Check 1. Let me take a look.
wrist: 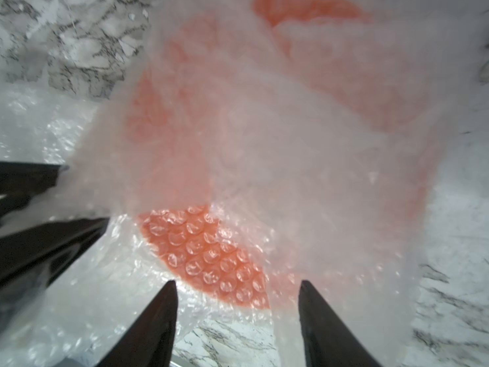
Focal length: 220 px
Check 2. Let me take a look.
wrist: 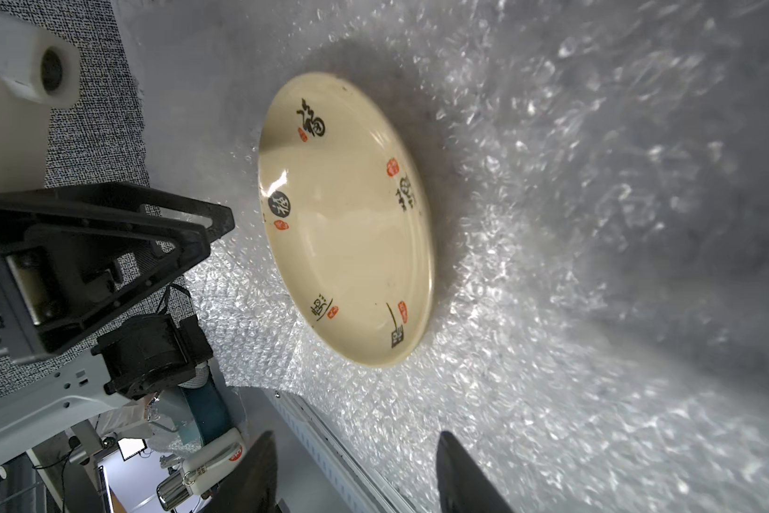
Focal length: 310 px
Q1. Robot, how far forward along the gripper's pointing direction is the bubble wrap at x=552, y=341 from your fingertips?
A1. approx. 35 millimetres

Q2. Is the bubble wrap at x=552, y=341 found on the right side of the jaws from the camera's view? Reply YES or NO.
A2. YES

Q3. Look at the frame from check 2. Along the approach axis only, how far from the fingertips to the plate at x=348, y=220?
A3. approx. 113 millimetres

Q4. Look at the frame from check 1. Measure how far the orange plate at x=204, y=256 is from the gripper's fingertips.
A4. approx. 69 millimetres

